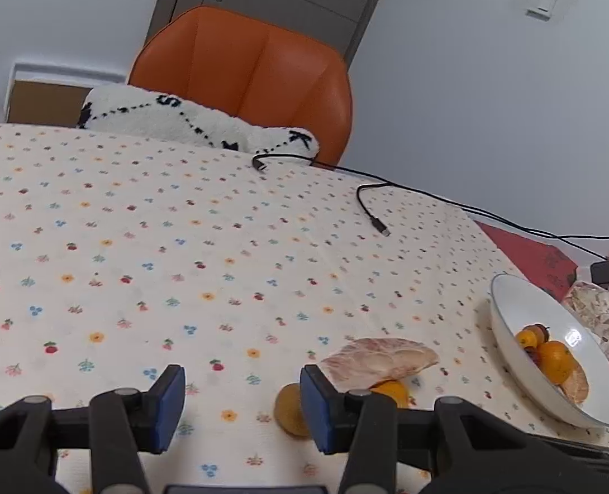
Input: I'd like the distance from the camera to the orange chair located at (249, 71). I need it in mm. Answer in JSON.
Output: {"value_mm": 863}
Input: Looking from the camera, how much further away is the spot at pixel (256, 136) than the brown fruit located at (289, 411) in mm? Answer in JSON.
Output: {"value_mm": 620}
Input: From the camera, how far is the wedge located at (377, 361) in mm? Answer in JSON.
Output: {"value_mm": 234}
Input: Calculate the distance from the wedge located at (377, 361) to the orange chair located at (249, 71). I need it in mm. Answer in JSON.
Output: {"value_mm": 794}
